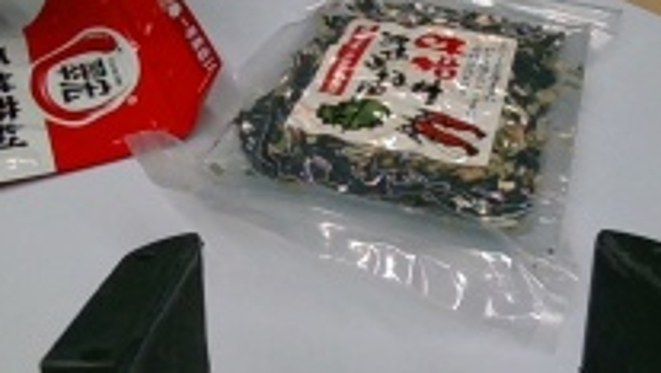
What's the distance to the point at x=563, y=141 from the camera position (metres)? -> Its depth is about 0.336 m.
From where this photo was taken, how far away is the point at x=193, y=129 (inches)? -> I'd estimate 14.5 in.
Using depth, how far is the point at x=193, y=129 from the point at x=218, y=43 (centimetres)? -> About 9.3 cm, straight-line.
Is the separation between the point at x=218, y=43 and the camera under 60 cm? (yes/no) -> yes
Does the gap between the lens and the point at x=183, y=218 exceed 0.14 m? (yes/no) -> yes
